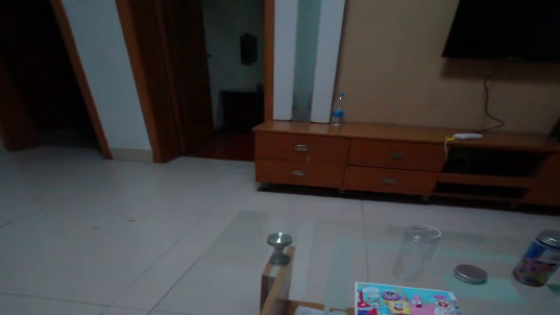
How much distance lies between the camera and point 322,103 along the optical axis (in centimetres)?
197.2

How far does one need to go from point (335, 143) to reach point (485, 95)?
0.901 m

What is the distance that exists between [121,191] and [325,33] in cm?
153.1

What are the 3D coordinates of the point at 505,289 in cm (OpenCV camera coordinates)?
(38.3, 28.5, 47.2)

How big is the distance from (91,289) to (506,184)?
1.970 metres

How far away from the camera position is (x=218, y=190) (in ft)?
6.463

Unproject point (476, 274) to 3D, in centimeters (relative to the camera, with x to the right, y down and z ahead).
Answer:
(34.5, 26.0, 50.0)

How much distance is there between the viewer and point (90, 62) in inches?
88.00

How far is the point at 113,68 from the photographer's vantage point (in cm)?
222.5

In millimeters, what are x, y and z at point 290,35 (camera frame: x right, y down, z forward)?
(62, -752, 1915)

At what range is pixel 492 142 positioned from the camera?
1.764m

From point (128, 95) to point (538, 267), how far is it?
2351 millimetres

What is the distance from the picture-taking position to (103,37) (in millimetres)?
2142

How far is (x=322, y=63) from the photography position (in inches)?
76.92

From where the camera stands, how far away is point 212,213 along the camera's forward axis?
1615 mm

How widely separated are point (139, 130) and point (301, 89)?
3.732 feet

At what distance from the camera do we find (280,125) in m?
2.037
